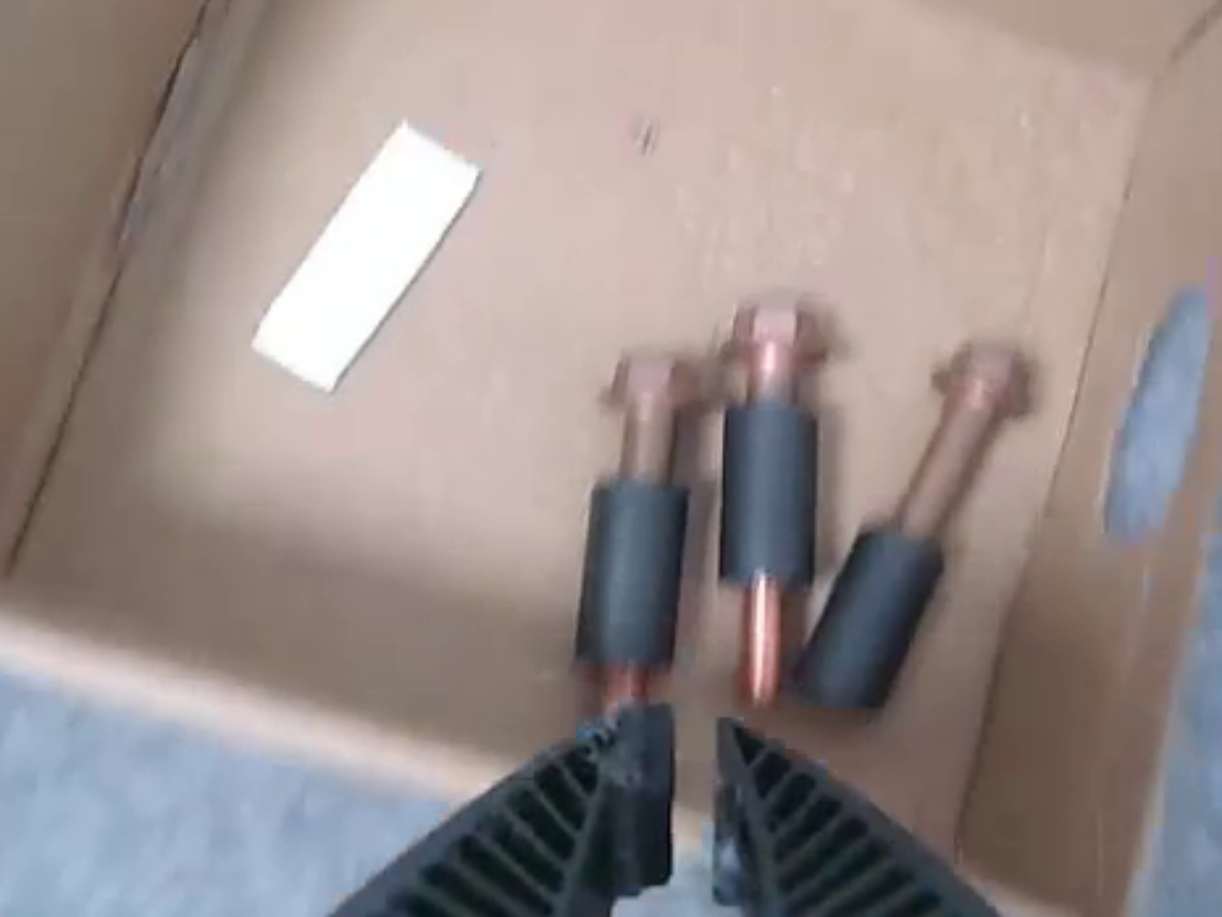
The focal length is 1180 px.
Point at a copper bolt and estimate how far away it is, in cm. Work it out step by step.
Location: (986, 379)
Endpoints: (894, 520), (1009, 348)
Apparent span = √((1009 − 894)² + (520 − 348)²) = 207 px
Real span ≈ 4.0 cm
Distance = focal length × real span / apparent span = 1180 × 4.0 / 207 = 22.8 cm
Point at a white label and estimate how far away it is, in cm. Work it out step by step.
Location: (379, 240)
Endpoints: (289, 370), (442, 147)
Apparent span = √((442 − 289)² + (370 − 147)²) = 270 px
Real span ≈ 5.2 cm
Distance = focal length × real span / apparent span = 1180 × 5.2 / 270 = 22.7 cm
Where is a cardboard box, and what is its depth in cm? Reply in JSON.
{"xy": [957, 127], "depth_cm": 24.8}
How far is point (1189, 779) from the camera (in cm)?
24.0
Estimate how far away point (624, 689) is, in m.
0.216
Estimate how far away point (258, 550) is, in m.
0.218
